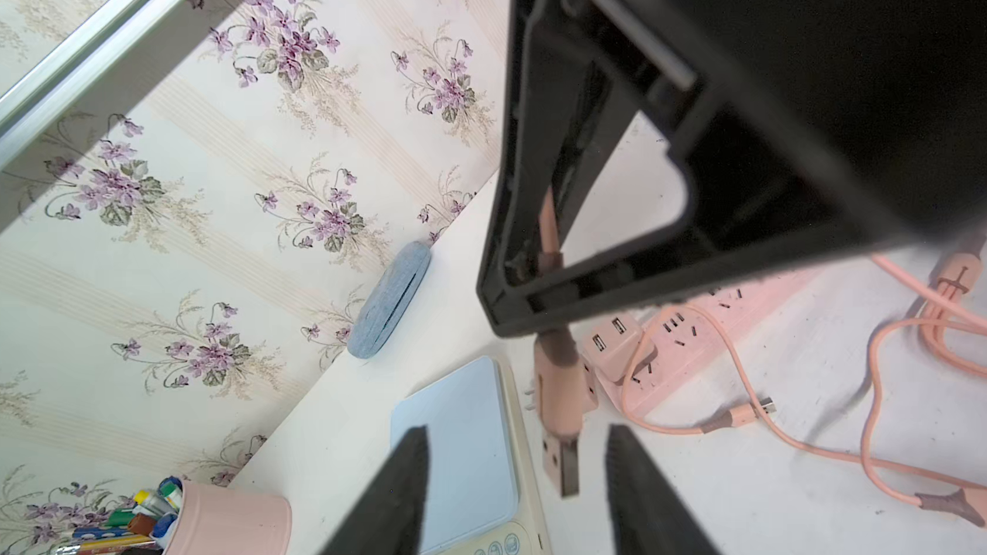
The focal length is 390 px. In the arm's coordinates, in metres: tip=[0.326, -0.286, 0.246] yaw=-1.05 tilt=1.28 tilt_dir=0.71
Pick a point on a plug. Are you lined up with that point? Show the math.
Plug: at (613, 350)
Spot straight below the gripper: (721, 550)
Error right in the image ≈ -0.024 m
Error up in the image ≈ 0.098 m
Image right, in the arm's axes = (cos(yaw), sin(yaw)) = (cos(-1.05), sin(-1.05)) = (0.498, -0.867)
Image up, in the arm's axes = (-sin(yaw), cos(yaw)) = (0.867, 0.498)
Move = error right × image right + error up × image up = -0.024 × (0.498, -0.867) + 0.098 × (0.867, 0.498) = (0.073, 0.070) m
Target = tip + move = (0.326, -0.286) + (0.073, 0.070) = (0.399, -0.216) m
Length of the move = √(0.073² + 0.070²) = 0.101 m
Lined up (within 0.02 m)? 0.101 ≥ 0.02, so no
